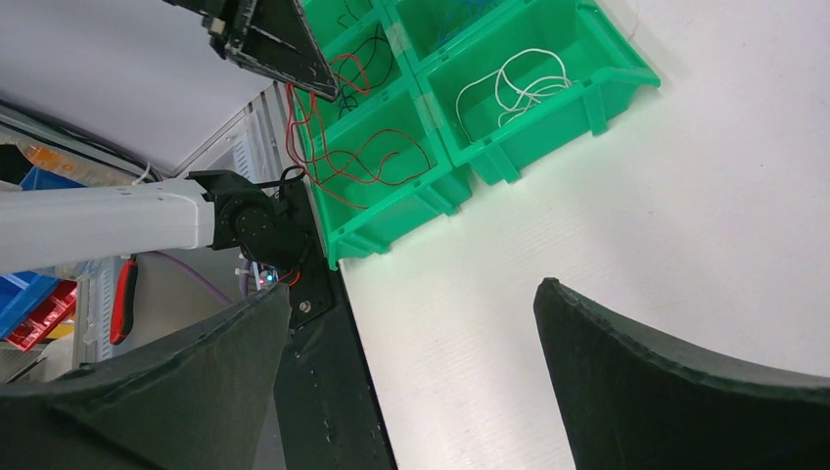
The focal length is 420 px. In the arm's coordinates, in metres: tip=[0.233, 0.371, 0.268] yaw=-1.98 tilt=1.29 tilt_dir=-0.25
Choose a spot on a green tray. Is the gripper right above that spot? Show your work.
Green tray: at (566, 26)
Spot straight below the gripper: (560, 353)
Offset right in the image ≈ 0.051 m
Offset up in the image ≈ 0.305 m
Image right, in the arm's axes = (cos(yaw), sin(yaw)) = (cos(-1.98), sin(-1.98)) = (-0.398, -0.917)
Image up, in the arm's axes = (-sin(yaw), cos(yaw)) = (0.917, -0.398)
Move = offset right × image right + offset up × image up = 0.051 × (-0.398, -0.917) + 0.305 × (0.917, -0.398) = (0.259, -0.168) m
New position = tip + move = (0.233, 0.371) + (0.259, -0.168) = (0.492, 0.203) m
Distance to move = √(0.259² + (-0.168)²) = 0.309 m
Lined up (within 0.02 m)? 0.309 ≥ 0.02, so no
